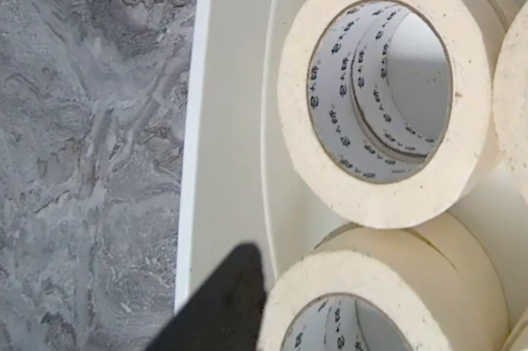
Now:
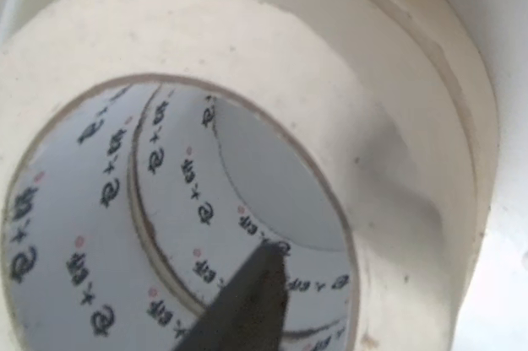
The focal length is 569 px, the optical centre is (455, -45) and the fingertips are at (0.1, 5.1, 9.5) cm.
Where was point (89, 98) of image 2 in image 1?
[339, 16]
